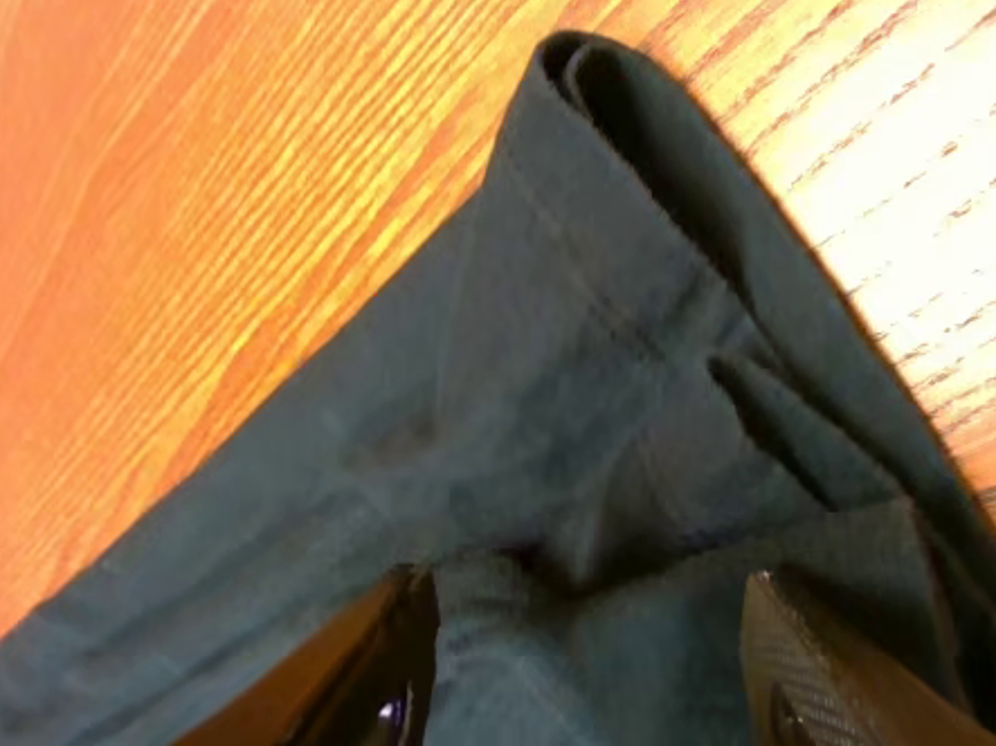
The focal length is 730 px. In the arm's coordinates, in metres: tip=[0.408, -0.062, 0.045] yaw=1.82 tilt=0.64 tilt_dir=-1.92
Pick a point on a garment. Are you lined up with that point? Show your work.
Garment: at (605, 423)
Spot straight below the gripper: (710, 516)
Offset right in the picture ~ -0.023 m
Offset up in the picture ~ 0.014 m
Picture right, in the arm's axes = (cos(yaw), sin(yaw)) = (cos(1.82), sin(1.82)) = (-0.247, 0.969)
Picture up, in the arm's axes = (-sin(yaw), cos(yaw)) = (-0.969, -0.247)
Move = offset right * picture right + offset up * picture up = -0.023 * (-0.247, 0.969) + 0.014 * (-0.969, -0.247) = (-0.008, -0.026) m
Target = tip + move = (0.408, -0.062) + (-0.008, -0.026) = (0.400, -0.088) m
Distance to move = sqrt((-0.008)**2 + (-0.026)**2) = 0.027 m
Lined up (within 0.02 m)? 0.027 >= 0.02, so no
